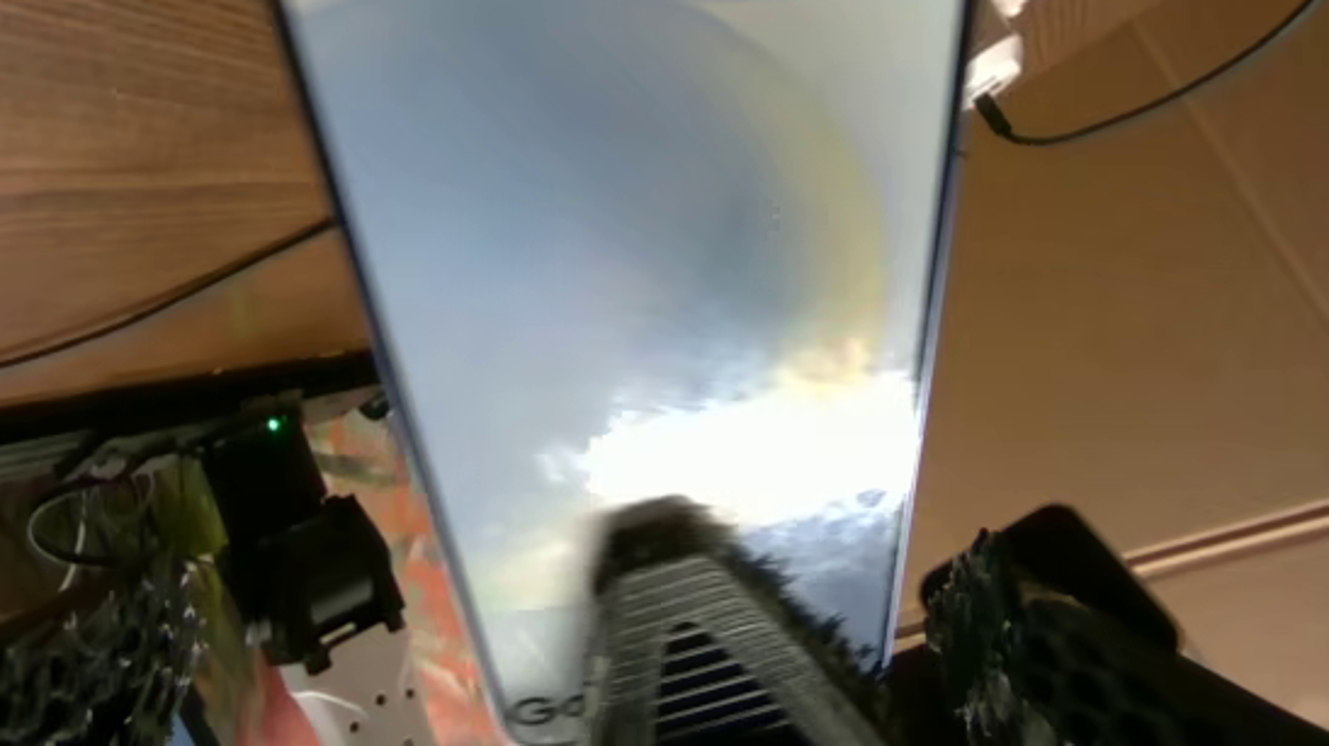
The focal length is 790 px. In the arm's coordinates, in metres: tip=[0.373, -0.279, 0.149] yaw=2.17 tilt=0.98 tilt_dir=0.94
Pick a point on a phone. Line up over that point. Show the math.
Phone: pixel (628, 57)
Spot straight below the gripper: (469, 358)
Error right in the image ≈ 0.030 m
Error up in the image ≈ 0.023 m
Image right, in the arm's axes = (cos(yaw), sin(yaw)) = (cos(2.17), sin(2.17)) = (-0.564, 0.826)
Image up, in the arm's axes = (-sin(yaw), cos(yaw)) = (-0.826, -0.564)
Move = error right × image right + error up × image up = 0.030 × (-0.564, 0.826) + 0.023 × (-0.826, -0.564) = (-0.036, 0.012) m
Target = tip + move = (0.373, -0.279) + (-0.036, 0.012) = (0.337, -0.267) m
Length of the move = √((-0.036)² + 0.012²) = 0.038 m
Lined up already (within 0.02 m)? 0.038 ≥ 0.02, so no
